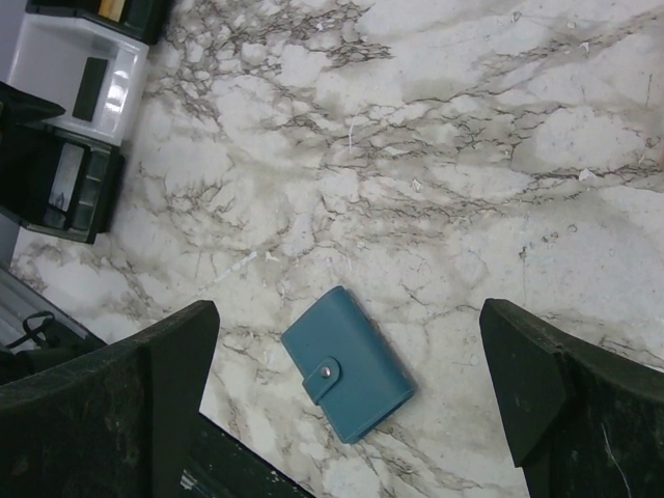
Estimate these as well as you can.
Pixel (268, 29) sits 465 mm from the camera.
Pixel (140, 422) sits 100 mm from the camera.
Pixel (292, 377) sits 406 mm from the camera.
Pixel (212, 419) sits 456 mm from the camera.
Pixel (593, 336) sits 275 mm from the camera.
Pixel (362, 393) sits 342 mm from the camera.
